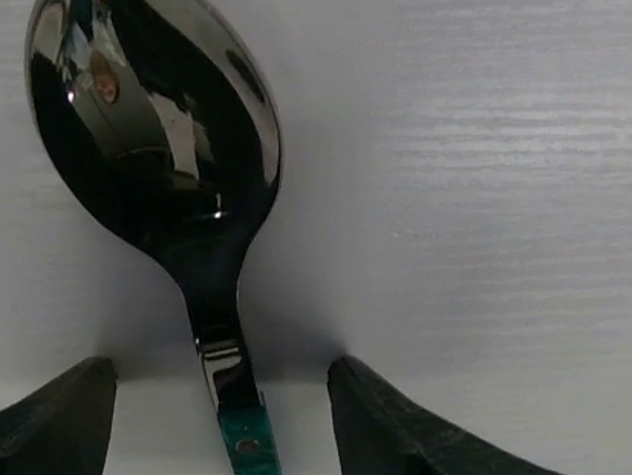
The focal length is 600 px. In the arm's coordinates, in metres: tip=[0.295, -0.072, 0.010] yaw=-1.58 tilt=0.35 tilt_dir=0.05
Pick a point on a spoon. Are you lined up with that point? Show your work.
Spoon: at (150, 101)
Spot straight below the gripper: (221, 366)
Error right in the image ~ -0.008 m
Error up in the image ~ 0.069 m
Image right, in the arm's axes = (cos(yaw), sin(yaw)) = (cos(-1.58), sin(-1.58)) = (-0.009, -1.000)
Image up, in the arm's axes = (-sin(yaw), cos(yaw)) = (1.000, -0.009)
Move = error right * image right + error up * image up = -0.008 * (-0.009, -1.000) + 0.069 * (1.000, -0.009) = (0.069, 0.007) m
New position = tip + move = (0.295, -0.072) + (0.069, 0.007) = (0.364, -0.065) m
Length of the move = sqrt(0.069**2 + 0.007**2) = 0.069 m
Lined up (within 0.02 m)? 0.069 >= 0.02, so no
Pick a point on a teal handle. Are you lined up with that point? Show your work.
Teal handle: at (245, 426)
Spot straight below the gripper: (221, 366)
Error right in the image ~ 0.006 m
Error up in the image ~ -0.011 m
Image right, in the arm's axes = (cos(yaw), sin(yaw)) = (cos(-1.58), sin(-1.58)) = (-0.009, -1.000)
Image up, in the arm's axes = (-sin(yaw), cos(yaw)) = (1.000, -0.009)
Move = error right * image right + error up * image up = 0.006 * (-0.009, -1.000) + (-0.011) * (1.000, -0.009) = (-0.011, -0.006) m
New position = tip + move = (0.295, -0.072) + (-0.011, -0.006) = (0.284, -0.078) m
Length of the move = sqrt((-0.011)**2 + (-0.006)**2) = 0.013 m
Lined up (within 0.02 m)? 0.013 < 0.02, so yes
